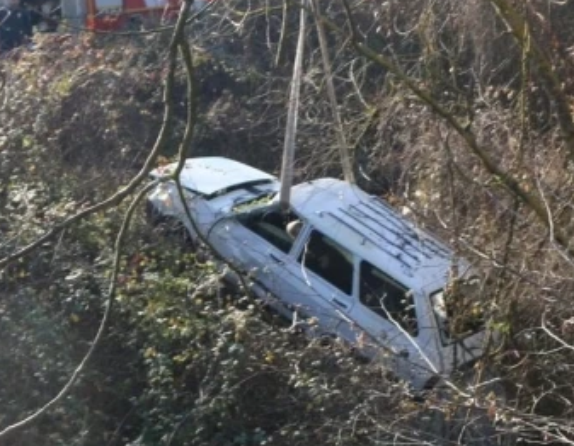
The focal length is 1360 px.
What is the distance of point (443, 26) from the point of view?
36.4 feet

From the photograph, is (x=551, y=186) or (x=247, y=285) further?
(x=551, y=186)

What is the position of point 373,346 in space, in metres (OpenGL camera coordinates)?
(0.63, -0.90, -9.94)

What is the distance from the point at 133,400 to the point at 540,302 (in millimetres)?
2856

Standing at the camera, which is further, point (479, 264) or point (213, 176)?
point (213, 176)

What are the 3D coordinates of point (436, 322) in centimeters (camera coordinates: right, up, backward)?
(116, -77, -1061)

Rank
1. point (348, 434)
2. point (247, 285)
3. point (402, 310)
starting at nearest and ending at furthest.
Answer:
1. point (247, 285)
2. point (348, 434)
3. point (402, 310)

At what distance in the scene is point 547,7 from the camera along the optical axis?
408 inches

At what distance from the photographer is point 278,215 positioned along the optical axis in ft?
39.9

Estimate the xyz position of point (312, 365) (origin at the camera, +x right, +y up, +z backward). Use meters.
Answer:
(0.18, -0.98, -9.39)

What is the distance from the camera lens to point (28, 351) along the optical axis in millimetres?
9541

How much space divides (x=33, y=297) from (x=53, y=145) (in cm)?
286

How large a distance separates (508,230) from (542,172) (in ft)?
1.65

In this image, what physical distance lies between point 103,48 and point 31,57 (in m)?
1.62

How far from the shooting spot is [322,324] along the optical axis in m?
11.0

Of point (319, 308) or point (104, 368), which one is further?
point (319, 308)

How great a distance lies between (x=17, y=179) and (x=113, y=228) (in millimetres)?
1155

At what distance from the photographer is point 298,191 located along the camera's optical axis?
40.3ft

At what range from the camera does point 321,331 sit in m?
10.2

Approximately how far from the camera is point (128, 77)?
14.3m

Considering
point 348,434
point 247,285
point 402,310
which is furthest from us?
point 402,310

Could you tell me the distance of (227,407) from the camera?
9.00 m

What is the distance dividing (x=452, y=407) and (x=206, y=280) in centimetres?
209
